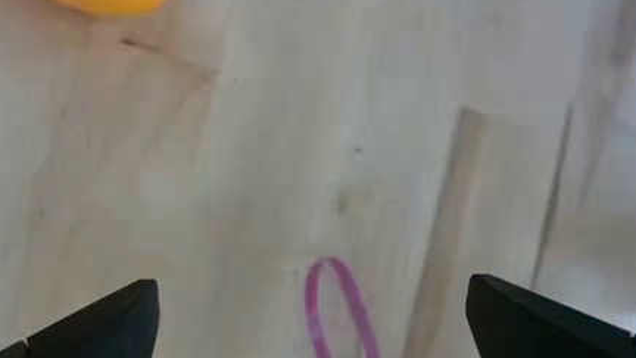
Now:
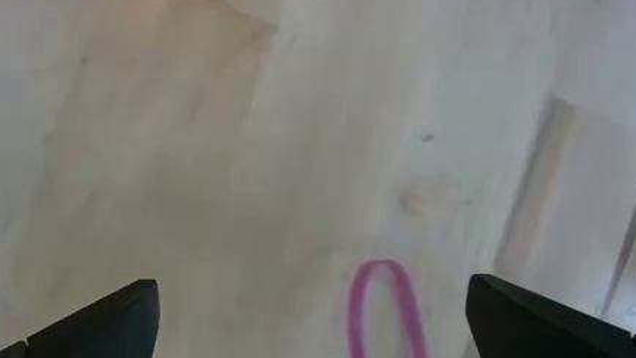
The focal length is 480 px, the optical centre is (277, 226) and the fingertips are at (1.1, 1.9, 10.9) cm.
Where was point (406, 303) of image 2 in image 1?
[351, 293]
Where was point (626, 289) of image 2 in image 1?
[550, 267]
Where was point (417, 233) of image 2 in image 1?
[354, 232]
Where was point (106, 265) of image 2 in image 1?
[95, 276]
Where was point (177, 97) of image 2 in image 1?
[141, 135]
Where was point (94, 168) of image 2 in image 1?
[78, 198]
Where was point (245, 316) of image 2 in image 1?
[214, 313]
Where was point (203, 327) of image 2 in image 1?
[181, 324]
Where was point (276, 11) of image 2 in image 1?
[218, 58]
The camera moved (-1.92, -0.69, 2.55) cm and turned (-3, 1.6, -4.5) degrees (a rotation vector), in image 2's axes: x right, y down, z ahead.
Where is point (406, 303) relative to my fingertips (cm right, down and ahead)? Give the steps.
In image 1: (351, 293)
Lens distortion: small
Corrected for the turn = (351, 293) rotated by (3, -1.6, 4.5) degrees = (332, 272)
Disparity in x = 332 − 406 = -74 px
Pixels from centre = 332 − 277 = 55 px
Depth = (focal length × move right − pixels from centre × move ahead) / disparity = (480 × (-1.92) − 55 × 2.55) / (-74) = (-921.6 − 140.25) / (-74) = -1061.85 / (-74) = 14.3 cm
Right of the camera = (x − centre x) × depth / focal length = (406 − 277) × 14.3 / 480 = 3.8 cm
Down from the camera = (y − centre y) × depth / focal length = (303 − 226) × 14.3 / 480 = 2.3 cm
From the fingertips = (right, down, depth) − fingertips = (3.8, 2.3, 14.3) − (1.1, 1.9, 10.9) = (2.7, 0.4, 3.4) cm
If I closed now, would that point be between the fingertips? no
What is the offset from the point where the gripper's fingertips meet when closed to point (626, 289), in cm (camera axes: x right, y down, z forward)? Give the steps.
In image 1: (550, 267)
Lens distortion: small
Corrected for the turn = (550, 267) rotated by (3, -1.6, 4.5) degrees = (528, 262)
Disparity in x = 528 − 626 = -98 px
Pixels from centre = 528 − 277 = 251 px
Depth = (focal length × move right − pixels from centre × move ahead) / disparity = (480 × (-1.92) − 251 × 2.55) / (-98) = (-921.6 − 640.05) / (-98) = -1561.65 / (-98) = 15.9 cm
Right of the camera = (x − centre x) × depth / focal length = (626 − 277) × 15.9 / 480 = 11.6 cm
Down from the camera = (y − centre y) × depth / focal length = (289 − 226) × 15.9 / 480 = 2.1 cm
From the fingertips = (right, down, depth) − fingertips = (11.6, 2.1, 15.9) − (1.1, 1.9, 10.9) = (10.5, 0.2, 5.0) cm
If I closed now, would that point be between the fingertips? no
